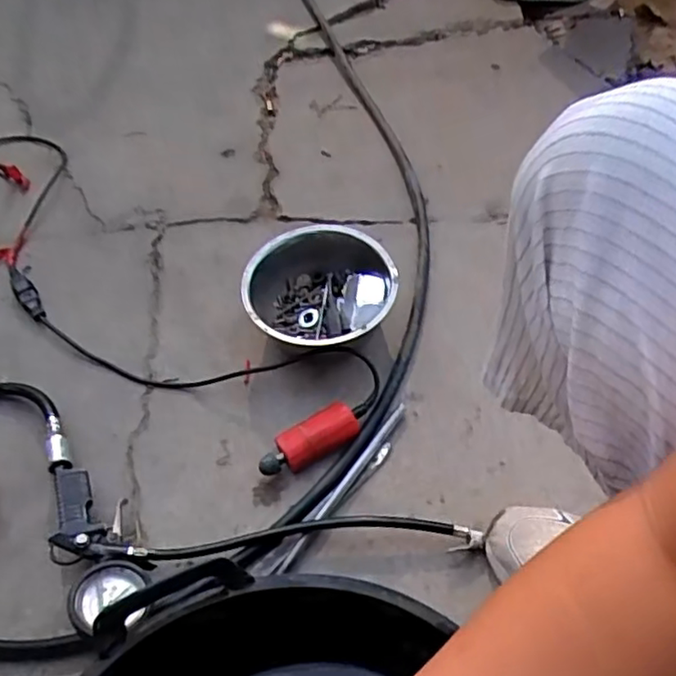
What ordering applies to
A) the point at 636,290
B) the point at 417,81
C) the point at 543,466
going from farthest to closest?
the point at 417,81 > the point at 543,466 > the point at 636,290

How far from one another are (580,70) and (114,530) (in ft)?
3.820

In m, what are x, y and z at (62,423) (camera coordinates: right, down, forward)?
(-0.313, 0.097, 0.734)

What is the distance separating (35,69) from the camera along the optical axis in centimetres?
117.3

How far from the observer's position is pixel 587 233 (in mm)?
316

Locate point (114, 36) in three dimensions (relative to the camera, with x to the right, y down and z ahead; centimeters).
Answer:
(-40.5, -54.6, 116.9)

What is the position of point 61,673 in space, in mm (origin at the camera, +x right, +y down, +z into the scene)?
(-261, 317, 610)

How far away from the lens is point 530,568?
1.036ft

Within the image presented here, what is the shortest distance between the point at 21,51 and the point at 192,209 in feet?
1.760

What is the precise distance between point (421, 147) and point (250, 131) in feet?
0.976

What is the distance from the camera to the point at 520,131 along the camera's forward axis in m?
1.190

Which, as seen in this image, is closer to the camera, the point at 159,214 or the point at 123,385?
the point at 123,385

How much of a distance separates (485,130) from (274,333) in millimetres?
671

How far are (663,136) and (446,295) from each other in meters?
0.548

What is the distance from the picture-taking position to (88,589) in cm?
59.4

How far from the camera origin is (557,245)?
33.4cm

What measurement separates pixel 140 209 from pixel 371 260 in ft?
1.170

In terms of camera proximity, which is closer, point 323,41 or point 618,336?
point 618,336

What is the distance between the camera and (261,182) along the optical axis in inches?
38.33

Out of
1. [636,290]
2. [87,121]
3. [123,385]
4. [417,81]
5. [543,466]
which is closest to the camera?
[636,290]

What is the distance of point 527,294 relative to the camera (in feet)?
1.243

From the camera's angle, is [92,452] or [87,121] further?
[87,121]

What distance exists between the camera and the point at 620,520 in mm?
299
